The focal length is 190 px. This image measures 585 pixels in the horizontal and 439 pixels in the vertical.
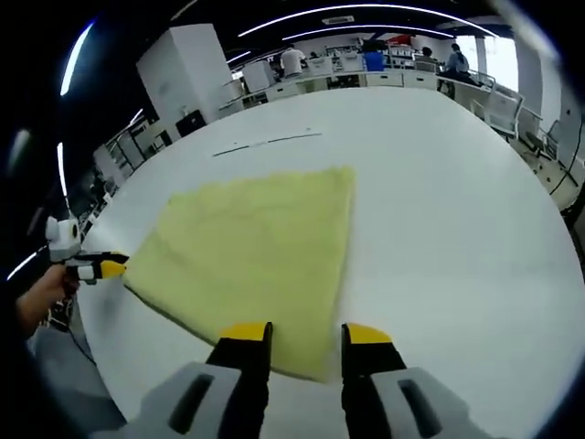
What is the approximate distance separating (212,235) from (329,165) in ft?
0.594

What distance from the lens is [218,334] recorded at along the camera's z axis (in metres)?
0.129

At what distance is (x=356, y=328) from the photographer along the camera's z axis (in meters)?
0.096

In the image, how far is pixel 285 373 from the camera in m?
0.107

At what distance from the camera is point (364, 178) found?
0.220 m

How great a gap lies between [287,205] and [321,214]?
1.76 inches

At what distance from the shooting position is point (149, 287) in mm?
187

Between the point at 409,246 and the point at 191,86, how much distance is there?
2983 mm

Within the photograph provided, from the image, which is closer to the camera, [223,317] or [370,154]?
[223,317]

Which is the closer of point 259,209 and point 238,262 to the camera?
point 238,262

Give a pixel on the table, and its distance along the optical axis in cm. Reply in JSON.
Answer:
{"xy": [458, 209], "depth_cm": 15.3}

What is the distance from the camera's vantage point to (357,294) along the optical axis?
0.135 meters

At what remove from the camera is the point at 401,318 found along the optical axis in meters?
0.112

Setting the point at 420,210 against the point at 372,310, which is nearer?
the point at 372,310

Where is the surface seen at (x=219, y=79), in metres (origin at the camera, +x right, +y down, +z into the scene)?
(-1.284, -2.399, 2.048)

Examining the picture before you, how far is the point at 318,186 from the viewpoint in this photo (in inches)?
8.88

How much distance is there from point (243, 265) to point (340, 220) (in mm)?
100

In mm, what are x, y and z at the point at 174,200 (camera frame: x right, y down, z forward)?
(-264, -68, 327)

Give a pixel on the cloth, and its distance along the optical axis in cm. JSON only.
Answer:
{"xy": [251, 247], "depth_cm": 18.4}
